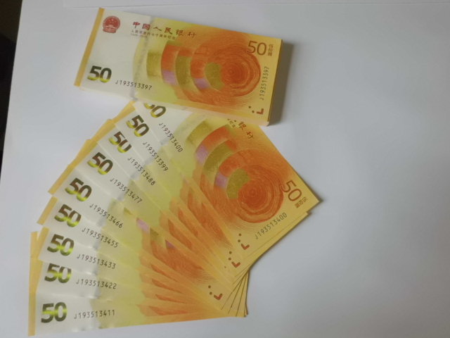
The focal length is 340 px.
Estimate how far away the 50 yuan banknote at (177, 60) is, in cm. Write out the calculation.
Endpoints: (86, 45), (275, 84)
True span ~ 15.3 cm
Span in the image = sqrt((275 - 86)**2 + (84 - 45)**2) = 193 px
Distance from the camera = focal length * true span / span in the image = 340 * 15.3 / 193 = 27.0 cm
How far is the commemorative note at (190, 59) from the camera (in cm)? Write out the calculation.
Endpoints: (86, 45), (275, 83)
True span ~ 15.3 cm
Span in the image = sqrt((275 - 86)**2 + (83 - 45)**2) = 193 px
Distance from the camera = focal length * true span / span in the image = 340 * 15.3 / 193 = 27.0 cm
